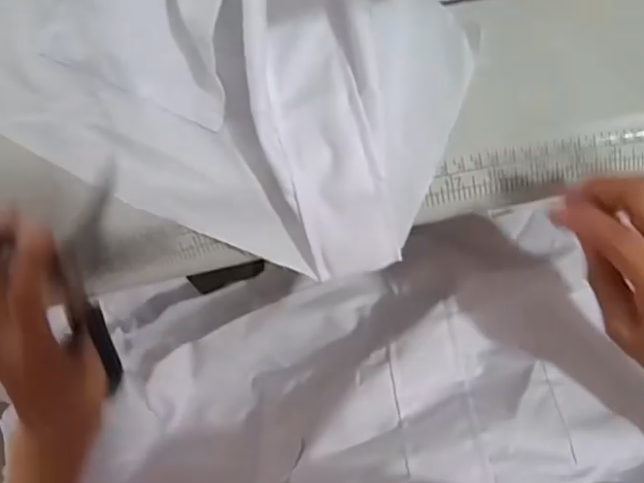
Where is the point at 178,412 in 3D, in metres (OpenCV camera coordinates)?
(-0.127, 0.150, 0.508)

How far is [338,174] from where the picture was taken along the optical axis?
1.073ft

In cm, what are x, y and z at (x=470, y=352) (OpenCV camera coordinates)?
(10.3, 7.5, 40.0)

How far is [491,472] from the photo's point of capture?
336 mm

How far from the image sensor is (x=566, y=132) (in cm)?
32.2

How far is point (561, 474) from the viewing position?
1.083ft

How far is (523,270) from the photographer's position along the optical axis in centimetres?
40.9

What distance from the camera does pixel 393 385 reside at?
1.299 ft

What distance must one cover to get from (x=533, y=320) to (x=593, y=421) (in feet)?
0.265

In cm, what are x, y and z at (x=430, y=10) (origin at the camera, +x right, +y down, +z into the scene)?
(6.5, -13.9, 33.8)

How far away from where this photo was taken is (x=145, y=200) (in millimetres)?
359

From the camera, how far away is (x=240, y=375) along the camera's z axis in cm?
49.9

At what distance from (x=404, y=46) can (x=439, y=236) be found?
0.527ft

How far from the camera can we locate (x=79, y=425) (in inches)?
12.20
